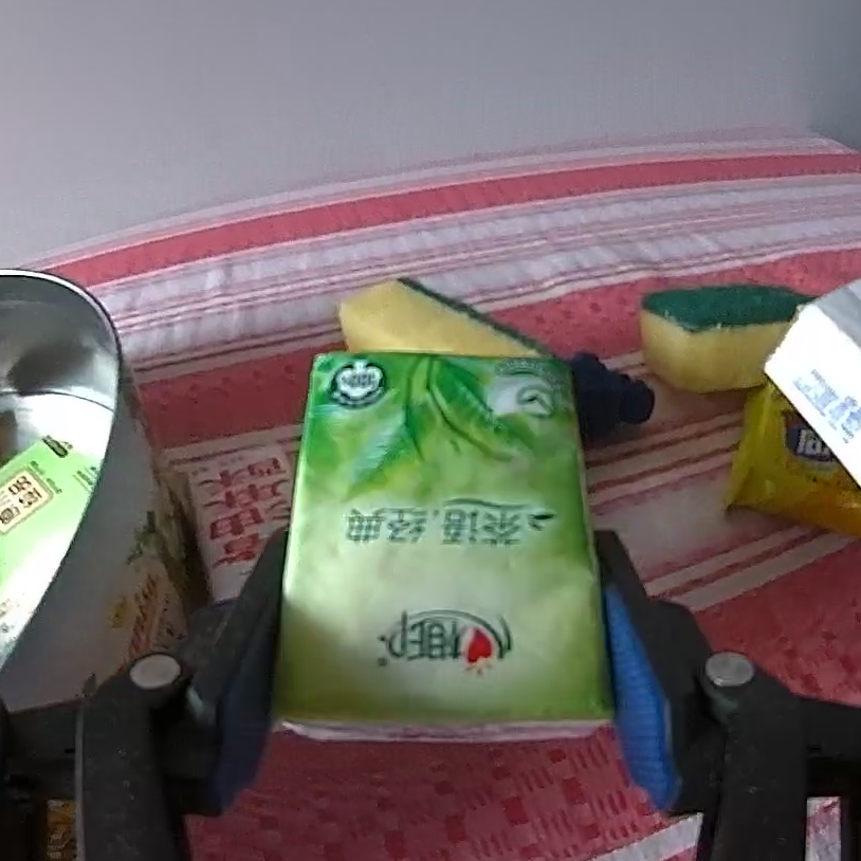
**Question:** narrower than 90 mm, the green tissue pack? Write 1 for yes and 0 for no.
**Answer:** 1

**Question:** What distance separates the green tissue pack from the camera? [mm]
**Answer:** 105 mm

